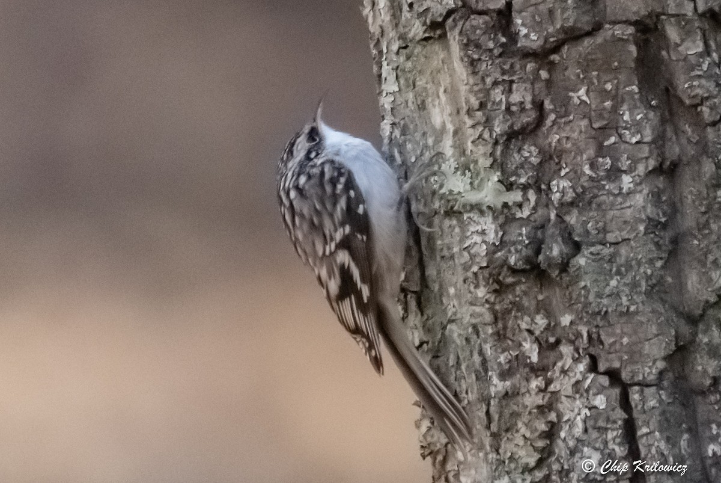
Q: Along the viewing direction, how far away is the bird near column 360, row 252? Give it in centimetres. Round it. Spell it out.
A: thirty-three centimetres
